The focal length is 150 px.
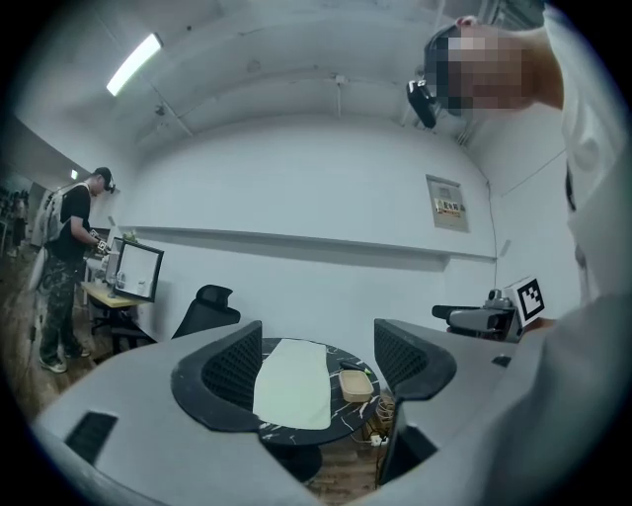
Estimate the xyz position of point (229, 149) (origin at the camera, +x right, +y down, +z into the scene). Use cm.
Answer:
(-102.9, -119.0, 138.2)

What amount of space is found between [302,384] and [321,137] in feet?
6.131

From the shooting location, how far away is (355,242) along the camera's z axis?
1.067 metres

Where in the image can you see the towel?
(291, 380)

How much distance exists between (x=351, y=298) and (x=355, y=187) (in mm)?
883

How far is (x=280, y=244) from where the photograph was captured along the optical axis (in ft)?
4.050

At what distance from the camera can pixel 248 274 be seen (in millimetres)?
1207

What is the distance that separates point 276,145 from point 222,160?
65.5 centimetres

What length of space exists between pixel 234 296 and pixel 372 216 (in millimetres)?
1321

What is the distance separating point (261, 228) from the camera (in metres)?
1.123

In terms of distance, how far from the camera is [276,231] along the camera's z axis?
3.622 feet

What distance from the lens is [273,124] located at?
1410 millimetres

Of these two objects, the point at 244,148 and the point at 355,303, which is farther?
the point at 244,148

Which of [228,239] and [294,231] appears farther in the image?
[228,239]

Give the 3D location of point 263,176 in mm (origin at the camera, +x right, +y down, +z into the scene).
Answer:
(-503, -693, 1235)

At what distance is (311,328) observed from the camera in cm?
106.5

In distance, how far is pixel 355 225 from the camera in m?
1.058

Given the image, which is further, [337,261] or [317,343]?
[337,261]
